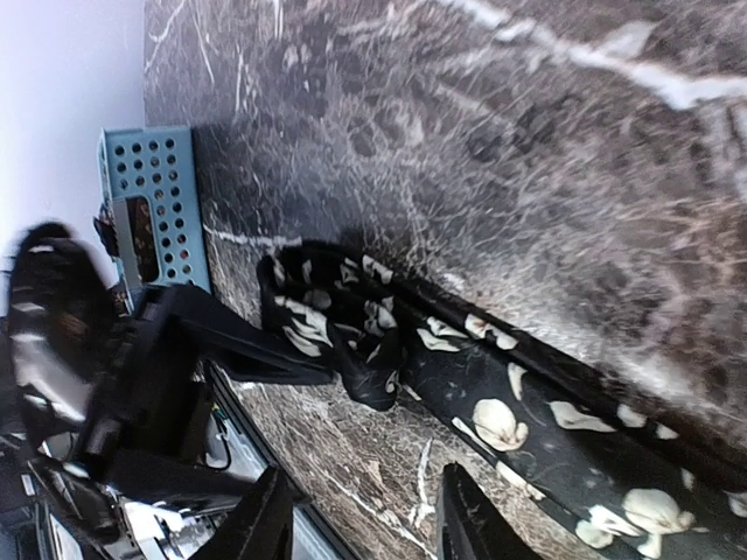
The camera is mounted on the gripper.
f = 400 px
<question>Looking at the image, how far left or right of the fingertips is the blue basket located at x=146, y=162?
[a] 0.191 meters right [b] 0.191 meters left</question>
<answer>[b] 0.191 meters left</answer>
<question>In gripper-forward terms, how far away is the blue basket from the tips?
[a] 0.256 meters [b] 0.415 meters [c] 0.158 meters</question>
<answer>[a] 0.256 meters</answer>
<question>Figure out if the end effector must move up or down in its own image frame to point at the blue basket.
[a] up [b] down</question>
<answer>[a] up</answer>
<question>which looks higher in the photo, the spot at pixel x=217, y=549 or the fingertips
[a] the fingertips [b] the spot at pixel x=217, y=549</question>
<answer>[a] the fingertips</answer>
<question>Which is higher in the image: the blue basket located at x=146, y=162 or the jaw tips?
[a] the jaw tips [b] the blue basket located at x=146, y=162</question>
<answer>[b] the blue basket located at x=146, y=162</answer>
